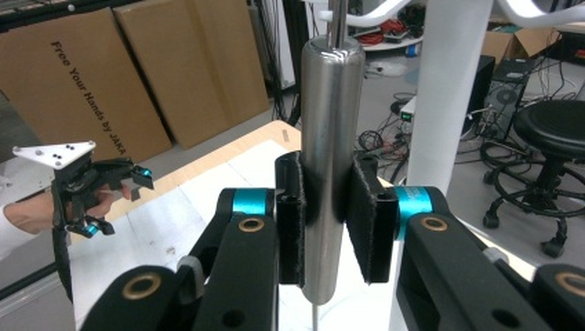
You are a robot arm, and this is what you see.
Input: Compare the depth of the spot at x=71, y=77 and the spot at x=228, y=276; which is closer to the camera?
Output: The spot at x=228, y=276 is in front.
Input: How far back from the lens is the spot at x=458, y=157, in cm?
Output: 163cm or so.
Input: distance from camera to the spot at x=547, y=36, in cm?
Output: The spot at x=547, y=36 sits about 212cm away.
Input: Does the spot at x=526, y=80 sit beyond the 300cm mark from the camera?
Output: no
